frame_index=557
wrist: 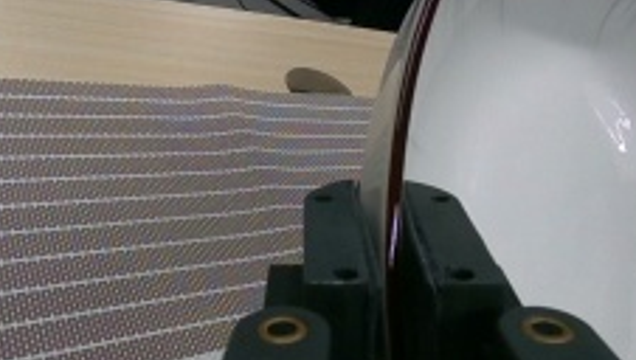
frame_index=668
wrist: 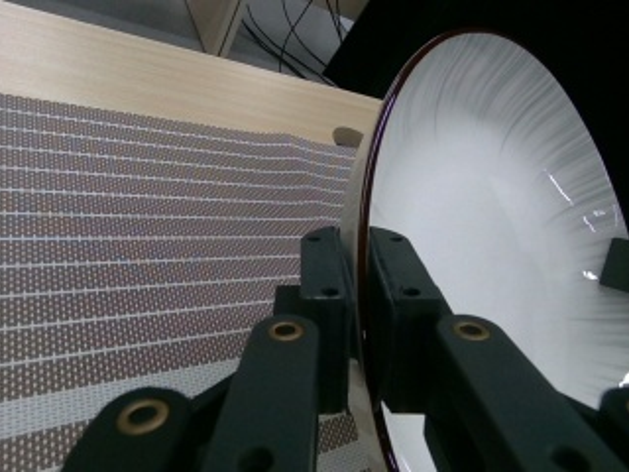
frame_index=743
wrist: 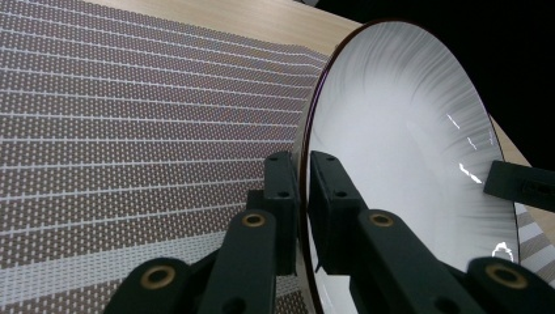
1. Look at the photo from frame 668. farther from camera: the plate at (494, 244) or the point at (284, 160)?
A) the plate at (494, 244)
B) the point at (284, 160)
B)
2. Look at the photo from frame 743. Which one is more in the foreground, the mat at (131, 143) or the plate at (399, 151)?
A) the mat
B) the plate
A)
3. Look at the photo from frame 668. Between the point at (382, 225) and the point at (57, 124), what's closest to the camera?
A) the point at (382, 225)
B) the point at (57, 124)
A)
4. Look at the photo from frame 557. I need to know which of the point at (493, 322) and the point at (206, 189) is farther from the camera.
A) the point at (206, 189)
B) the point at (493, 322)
A)
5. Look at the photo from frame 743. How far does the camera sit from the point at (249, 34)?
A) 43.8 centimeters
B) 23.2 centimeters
B)
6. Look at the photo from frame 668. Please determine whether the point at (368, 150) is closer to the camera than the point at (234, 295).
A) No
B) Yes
B)
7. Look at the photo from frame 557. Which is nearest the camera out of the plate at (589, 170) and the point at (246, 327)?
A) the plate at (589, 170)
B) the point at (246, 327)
B)
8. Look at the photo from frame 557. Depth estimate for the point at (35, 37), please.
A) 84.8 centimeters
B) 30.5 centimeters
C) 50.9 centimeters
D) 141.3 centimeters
B)
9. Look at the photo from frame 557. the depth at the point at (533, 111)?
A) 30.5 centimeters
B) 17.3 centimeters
B)
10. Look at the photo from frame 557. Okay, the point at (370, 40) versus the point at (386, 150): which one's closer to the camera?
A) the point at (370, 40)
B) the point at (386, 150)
B)
